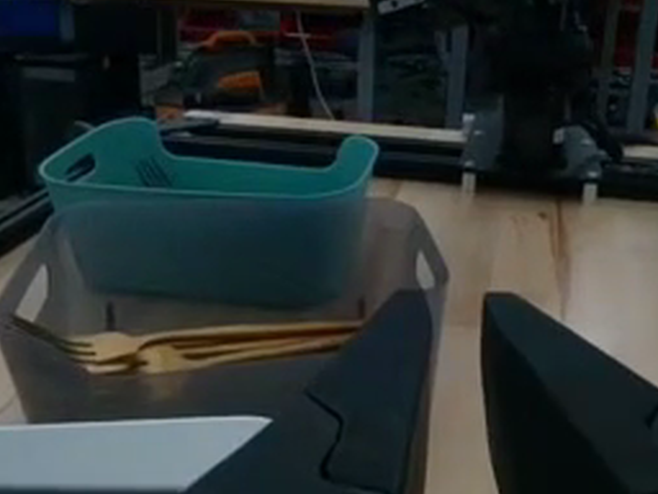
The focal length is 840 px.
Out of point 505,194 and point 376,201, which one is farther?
point 505,194

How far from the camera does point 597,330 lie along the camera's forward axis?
0.49m

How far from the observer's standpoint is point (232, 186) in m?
0.64

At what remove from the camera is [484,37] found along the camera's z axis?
2.276 ft

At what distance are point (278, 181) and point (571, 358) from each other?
55.8 centimetres

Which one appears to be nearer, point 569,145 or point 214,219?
point 214,219

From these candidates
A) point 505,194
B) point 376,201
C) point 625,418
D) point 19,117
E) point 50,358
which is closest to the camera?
point 625,418

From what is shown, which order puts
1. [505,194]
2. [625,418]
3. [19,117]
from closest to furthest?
1. [625,418]
2. [505,194]
3. [19,117]

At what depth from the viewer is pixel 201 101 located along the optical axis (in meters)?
2.67

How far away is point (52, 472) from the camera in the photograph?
0.893ft

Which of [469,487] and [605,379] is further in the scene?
[469,487]

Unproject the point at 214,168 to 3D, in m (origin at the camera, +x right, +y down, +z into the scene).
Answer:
(-0.085, -0.060, 0.632)

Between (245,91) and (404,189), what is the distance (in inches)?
84.16

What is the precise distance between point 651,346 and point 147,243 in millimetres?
305

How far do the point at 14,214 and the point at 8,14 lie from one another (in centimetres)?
280.4

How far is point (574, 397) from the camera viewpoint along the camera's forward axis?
0.07m

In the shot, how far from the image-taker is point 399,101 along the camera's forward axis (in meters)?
3.24

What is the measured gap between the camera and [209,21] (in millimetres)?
3462

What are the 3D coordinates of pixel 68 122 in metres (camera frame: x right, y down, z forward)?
(-0.900, -0.436, 2.933)

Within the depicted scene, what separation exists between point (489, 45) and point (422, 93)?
100.81 inches

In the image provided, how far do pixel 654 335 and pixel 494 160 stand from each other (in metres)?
0.28

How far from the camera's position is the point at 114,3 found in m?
3.07

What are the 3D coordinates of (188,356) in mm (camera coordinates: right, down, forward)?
(-62, 48, 381)
